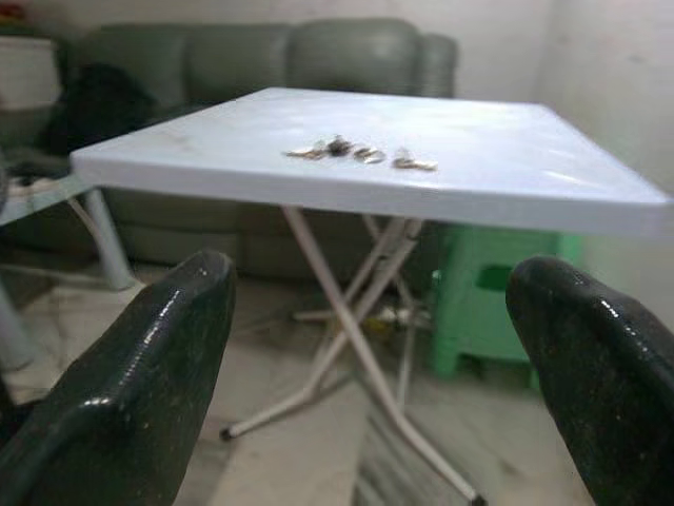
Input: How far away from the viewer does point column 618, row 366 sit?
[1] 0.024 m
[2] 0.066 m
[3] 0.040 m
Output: 2
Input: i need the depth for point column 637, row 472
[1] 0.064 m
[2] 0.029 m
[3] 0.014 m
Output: 1
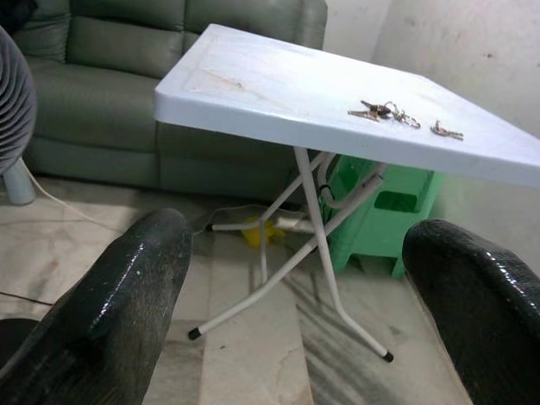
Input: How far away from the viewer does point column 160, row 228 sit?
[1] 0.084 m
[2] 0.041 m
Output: 1
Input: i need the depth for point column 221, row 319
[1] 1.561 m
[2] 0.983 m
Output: 2
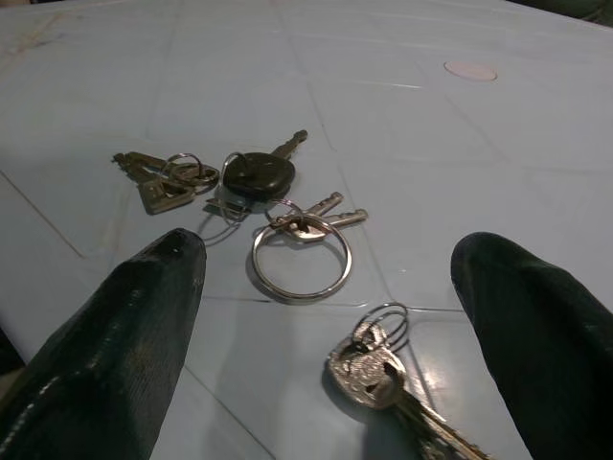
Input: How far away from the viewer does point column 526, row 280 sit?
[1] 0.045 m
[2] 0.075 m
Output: 2
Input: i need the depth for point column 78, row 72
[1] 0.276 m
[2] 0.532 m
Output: 1
